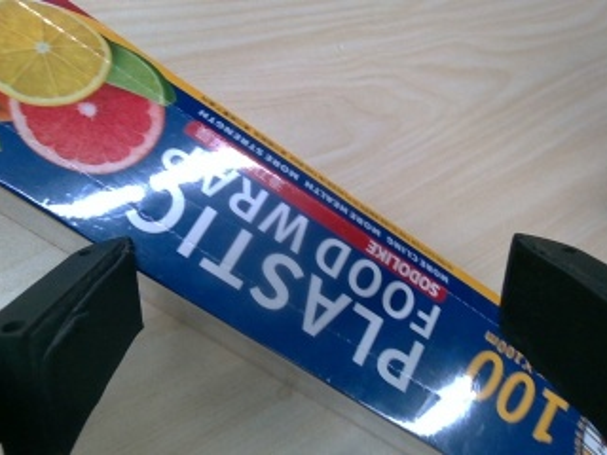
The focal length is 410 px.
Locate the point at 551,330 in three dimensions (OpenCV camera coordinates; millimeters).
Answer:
(48, 20, 82)

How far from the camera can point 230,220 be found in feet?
0.337

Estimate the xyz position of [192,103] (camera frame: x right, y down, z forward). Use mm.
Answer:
(-30, -33, 108)

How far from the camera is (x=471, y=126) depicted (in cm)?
22.7

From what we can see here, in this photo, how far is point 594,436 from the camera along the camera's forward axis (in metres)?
0.128

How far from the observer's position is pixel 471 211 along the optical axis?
0.211 m

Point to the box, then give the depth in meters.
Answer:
[275, 247], 0.106 meters

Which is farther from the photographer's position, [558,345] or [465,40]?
[465,40]

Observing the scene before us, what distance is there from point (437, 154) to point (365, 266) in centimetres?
12.1

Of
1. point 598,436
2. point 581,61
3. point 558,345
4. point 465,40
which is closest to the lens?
point 558,345

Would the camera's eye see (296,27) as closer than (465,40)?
Yes

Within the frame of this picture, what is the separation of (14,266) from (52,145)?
2.29 inches

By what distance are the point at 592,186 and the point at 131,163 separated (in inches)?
10.47

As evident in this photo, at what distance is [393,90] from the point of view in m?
0.212

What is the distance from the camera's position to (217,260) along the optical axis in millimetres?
100

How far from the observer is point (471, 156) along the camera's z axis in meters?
0.221

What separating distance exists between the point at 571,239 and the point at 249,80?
7.63 inches

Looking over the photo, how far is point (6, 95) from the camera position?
92 mm
